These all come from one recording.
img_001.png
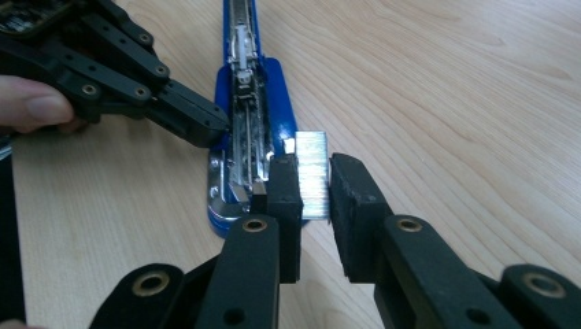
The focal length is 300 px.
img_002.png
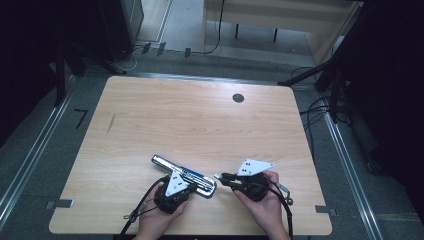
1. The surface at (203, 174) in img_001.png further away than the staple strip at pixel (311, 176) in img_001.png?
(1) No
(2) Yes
(2) Yes
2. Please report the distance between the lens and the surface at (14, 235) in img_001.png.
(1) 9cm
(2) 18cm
(2) 18cm
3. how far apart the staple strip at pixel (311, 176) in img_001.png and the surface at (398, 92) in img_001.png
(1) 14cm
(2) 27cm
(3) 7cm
(1) 14cm
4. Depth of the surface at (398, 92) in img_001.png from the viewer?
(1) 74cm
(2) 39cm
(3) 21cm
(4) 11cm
(3) 21cm
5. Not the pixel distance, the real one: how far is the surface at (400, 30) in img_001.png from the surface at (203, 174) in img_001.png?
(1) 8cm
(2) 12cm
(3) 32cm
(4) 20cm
(4) 20cm
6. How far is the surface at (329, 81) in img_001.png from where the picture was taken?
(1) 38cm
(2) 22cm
(2) 22cm
